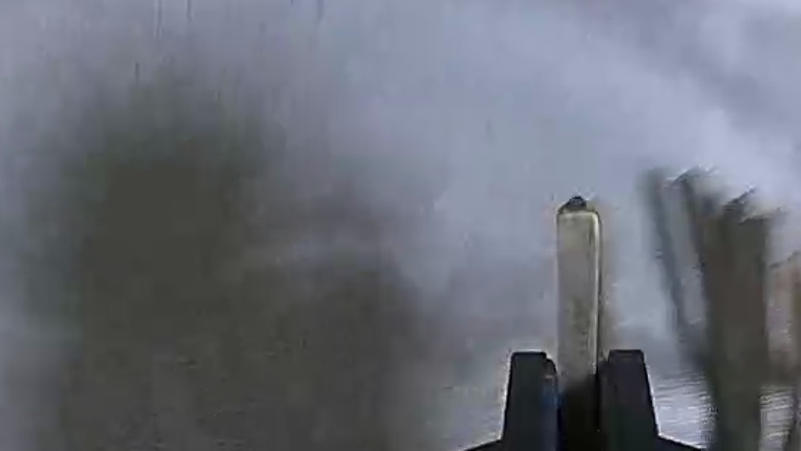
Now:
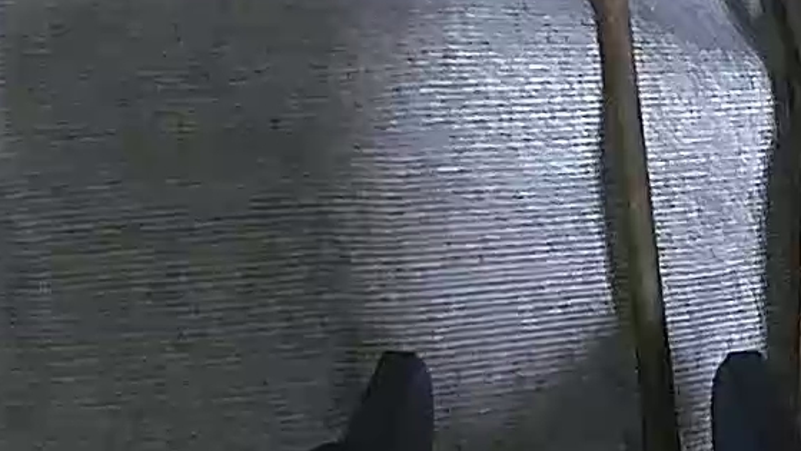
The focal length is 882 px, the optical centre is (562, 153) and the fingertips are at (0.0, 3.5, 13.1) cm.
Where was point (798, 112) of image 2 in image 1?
[724, 423]
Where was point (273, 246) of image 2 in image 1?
out of view
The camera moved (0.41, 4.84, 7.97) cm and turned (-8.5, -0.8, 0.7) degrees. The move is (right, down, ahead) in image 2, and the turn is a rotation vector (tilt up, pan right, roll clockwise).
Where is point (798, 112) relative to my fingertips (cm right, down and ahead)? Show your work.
Match in image 1: (724, 423)
Lens distortion: too large to triangulate
Depth by eye ≈ 16.8 cm
Right of the camera = (x - centre x) × depth / focal length = (798 - 562) × 16.8 / 882 = 4.5 cm
Down from the camera = (y - centre y) × depth / focal length = (112 - 153) × 16.8 / 882 = -0.8 cm
Offset = (right, down, depth) - fingertips = (4.5, -0.8, 16.8) - (0.0, 3.5, 13.1) = (4.5, -4.3, 3.7) cm
If I closed now, would that point be between the fingertips? no
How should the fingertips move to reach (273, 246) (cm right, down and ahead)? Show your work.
Match in image 1: out of view, so can't triangulate
Depth by eye ≈ 13.7 cm
Right of the camera ≈ -4.7 cm
Down from the camera ≈ 1.5 cm
Offset = (right, down, depth) - fingertips = (-4.7, 1.5, 13.7) - (0.0, 3.5, 13.1) = (-4.7, -2.0, 0.6) cm
If I closed now, would that point be between the fingertips? maybe
